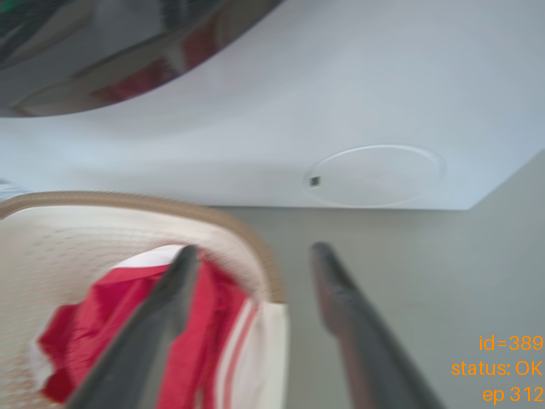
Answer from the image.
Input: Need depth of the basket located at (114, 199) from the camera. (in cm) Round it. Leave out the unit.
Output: 20
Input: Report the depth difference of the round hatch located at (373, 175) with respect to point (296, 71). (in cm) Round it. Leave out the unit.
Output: 9
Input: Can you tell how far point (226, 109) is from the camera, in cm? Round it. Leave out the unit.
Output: 16
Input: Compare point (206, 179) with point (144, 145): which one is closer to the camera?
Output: point (144, 145)
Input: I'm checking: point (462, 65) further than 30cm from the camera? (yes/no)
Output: No
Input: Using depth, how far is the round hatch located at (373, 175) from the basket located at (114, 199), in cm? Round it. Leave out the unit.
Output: 20
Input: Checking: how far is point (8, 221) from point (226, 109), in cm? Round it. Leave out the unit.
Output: 21
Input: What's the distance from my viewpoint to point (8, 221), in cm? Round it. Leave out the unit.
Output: 21
